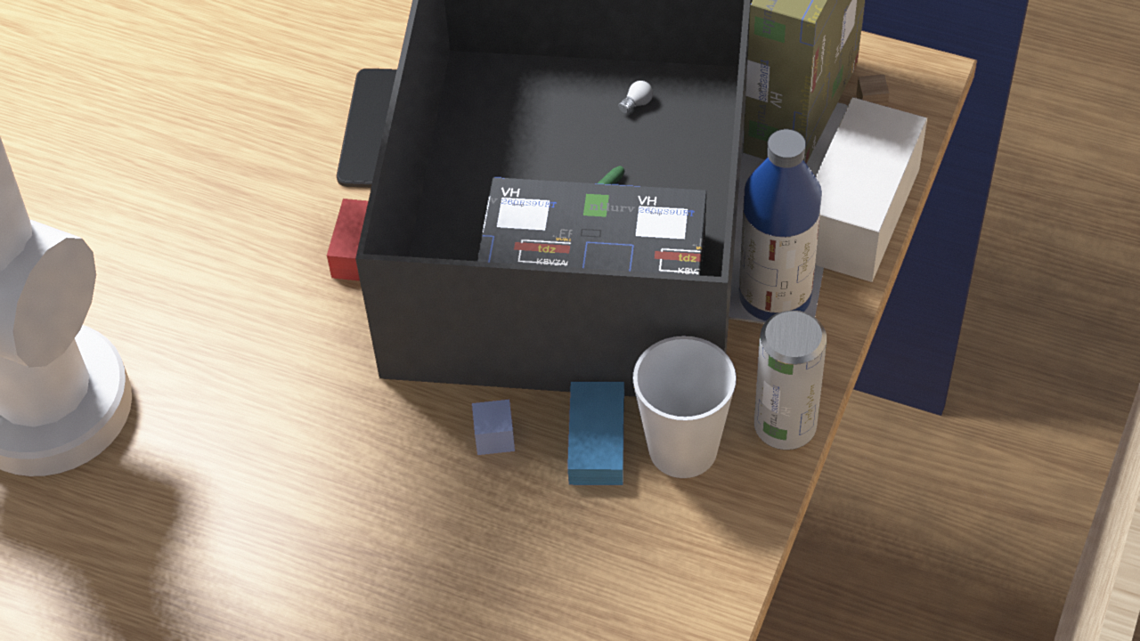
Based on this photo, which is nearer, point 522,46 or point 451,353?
point 451,353

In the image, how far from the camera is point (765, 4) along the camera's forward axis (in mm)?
1722

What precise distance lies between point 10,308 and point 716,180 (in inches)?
26.33

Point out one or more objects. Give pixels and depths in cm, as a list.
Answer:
- block (596, 434): 167.2 cm

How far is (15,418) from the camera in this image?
66.12 inches

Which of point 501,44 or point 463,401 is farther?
point 501,44

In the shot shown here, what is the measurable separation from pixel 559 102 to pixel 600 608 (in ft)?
1.802

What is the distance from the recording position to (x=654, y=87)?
6.345 ft

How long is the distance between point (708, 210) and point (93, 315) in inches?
22.32

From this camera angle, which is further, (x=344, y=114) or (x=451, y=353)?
(x=344, y=114)

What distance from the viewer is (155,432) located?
1.719 meters

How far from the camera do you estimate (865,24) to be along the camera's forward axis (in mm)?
2293

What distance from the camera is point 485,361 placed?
170.5cm

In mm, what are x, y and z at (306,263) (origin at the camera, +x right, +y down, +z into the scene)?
(-241, -53, 1824)

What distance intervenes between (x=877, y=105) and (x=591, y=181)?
27.3cm

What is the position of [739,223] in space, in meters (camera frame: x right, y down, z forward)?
(0.156, -0.089, 1.830)

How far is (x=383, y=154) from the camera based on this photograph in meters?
1.673

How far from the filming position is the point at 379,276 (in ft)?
5.326
